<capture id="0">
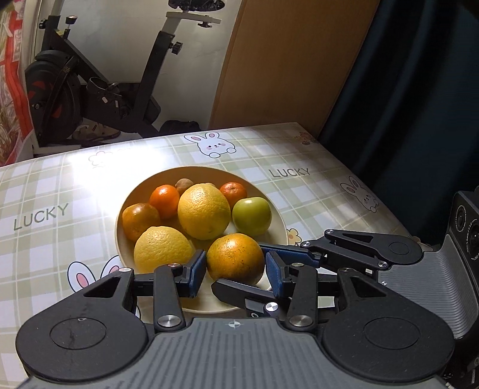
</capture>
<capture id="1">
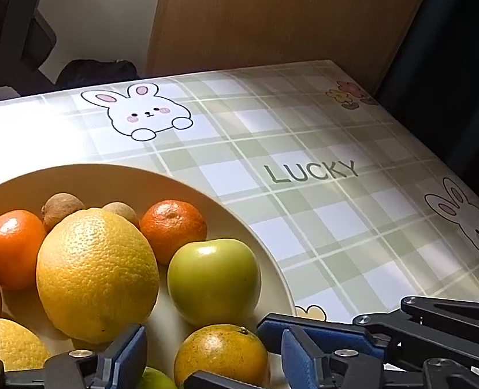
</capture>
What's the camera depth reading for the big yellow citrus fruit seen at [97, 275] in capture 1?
The estimated depth of the big yellow citrus fruit seen at [97, 275] in capture 1 from the camera is 0.160 m.
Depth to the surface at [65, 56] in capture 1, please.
Along the camera's viewing axis, the surface at [65, 56] in capture 1 is 1.096 m out.
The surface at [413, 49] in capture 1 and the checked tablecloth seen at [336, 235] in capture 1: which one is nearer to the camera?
Between the surface at [413, 49] in capture 1 and the checked tablecloth seen at [336, 235] in capture 1, the one that comes first in depth is the checked tablecloth seen at [336, 235] in capture 1.
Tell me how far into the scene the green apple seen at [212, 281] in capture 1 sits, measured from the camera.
The depth of the green apple seen at [212, 281] in capture 1 is 0.190 m.
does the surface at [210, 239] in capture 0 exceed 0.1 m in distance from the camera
Yep
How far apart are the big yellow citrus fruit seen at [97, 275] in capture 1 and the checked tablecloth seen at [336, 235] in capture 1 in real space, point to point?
The distance of the big yellow citrus fruit seen at [97, 275] in capture 1 from the checked tablecloth seen at [336, 235] in capture 1 is about 0.184 m.
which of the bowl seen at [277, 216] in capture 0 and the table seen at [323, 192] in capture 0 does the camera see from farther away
Between the table seen at [323, 192] in capture 0 and the bowl seen at [277, 216] in capture 0, the one that lies farther from the camera is the table.
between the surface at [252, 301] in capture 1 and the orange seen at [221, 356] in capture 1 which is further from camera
Of the surface at [252, 301] in capture 1 and the orange seen at [221, 356] in capture 1, the more distant from the viewpoint is the surface at [252, 301] in capture 1.
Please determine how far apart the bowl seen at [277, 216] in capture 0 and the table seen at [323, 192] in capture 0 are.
The bowl seen at [277, 216] in capture 0 and the table seen at [323, 192] in capture 0 are 0.148 m apart.
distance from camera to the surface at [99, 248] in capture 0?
The distance between the lens and the surface at [99, 248] in capture 0 is 0.208 m.
